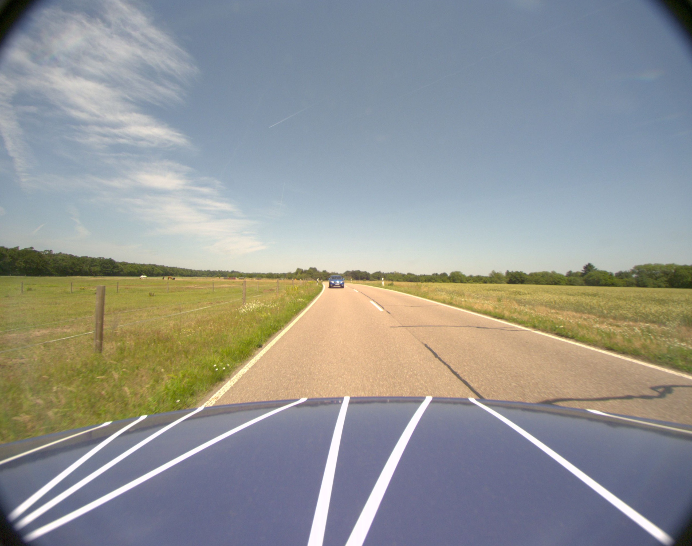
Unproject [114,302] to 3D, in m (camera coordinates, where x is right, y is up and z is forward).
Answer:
(-19.40, -2.26, 20.28)

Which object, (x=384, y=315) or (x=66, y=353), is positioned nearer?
(x=66, y=353)

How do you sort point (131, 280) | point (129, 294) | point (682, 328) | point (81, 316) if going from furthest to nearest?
point (131, 280)
point (129, 294)
point (81, 316)
point (682, 328)

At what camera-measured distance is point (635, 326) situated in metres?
9.52

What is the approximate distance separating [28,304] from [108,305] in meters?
6.33

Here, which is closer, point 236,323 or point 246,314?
point 236,323

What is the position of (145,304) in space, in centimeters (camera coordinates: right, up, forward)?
(-1572, -223, 1893)

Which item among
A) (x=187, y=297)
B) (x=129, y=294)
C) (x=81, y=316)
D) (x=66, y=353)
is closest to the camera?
(x=66, y=353)

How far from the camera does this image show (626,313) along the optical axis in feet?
37.5

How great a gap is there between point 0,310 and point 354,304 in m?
23.1

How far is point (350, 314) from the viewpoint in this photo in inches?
394

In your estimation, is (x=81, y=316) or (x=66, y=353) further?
(x=81, y=316)

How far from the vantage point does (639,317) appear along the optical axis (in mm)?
10239

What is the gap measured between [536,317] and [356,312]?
648cm

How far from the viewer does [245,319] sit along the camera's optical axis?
8570 mm

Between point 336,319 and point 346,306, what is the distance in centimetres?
356

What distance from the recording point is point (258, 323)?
25.4 ft

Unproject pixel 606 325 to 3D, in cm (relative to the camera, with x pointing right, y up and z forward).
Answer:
(1070, -206, 1004)

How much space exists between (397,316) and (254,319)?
517 cm

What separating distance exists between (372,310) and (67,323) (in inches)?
534

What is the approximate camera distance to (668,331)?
8511mm

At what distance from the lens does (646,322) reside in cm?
992

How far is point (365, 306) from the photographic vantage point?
483 inches
